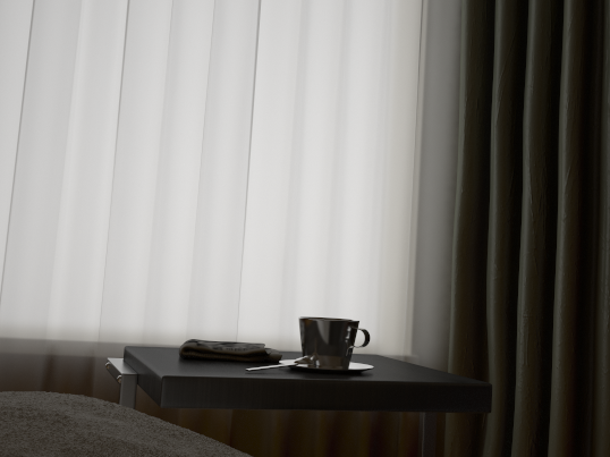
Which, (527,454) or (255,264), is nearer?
(527,454)

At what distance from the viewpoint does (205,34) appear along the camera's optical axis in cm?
255

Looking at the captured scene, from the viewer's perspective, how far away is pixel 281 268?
8.32 ft

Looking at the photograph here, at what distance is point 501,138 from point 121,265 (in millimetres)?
977

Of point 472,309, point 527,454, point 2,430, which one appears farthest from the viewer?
point 472,309

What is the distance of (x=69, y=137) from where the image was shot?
2.51 meters

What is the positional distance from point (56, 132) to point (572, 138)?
4.07ft

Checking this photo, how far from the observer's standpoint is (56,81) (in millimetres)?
2479

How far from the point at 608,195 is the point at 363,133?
2.19 ft

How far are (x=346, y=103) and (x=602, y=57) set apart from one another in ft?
2.13

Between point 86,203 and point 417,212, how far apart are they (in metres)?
0.83

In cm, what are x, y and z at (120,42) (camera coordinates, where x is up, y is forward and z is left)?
(47, 253, 47)

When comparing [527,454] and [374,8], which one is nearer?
[527,454]

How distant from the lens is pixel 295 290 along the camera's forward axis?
2524 mm

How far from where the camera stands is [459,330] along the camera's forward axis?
248 cm

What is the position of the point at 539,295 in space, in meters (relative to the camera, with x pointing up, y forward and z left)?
(-0.16, 2.33, -0.55)

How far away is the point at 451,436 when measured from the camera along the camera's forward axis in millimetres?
2475

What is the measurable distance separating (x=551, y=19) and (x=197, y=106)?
91 centimetres

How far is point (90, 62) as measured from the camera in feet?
8.22

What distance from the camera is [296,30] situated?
8.44ft

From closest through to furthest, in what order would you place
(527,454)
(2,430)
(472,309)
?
(2,430) → (527,454) → (472,309)

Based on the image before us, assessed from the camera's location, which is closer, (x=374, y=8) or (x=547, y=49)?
(x=547, y=49)

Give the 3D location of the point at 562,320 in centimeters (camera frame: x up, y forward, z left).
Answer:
(-21, 226, -58)
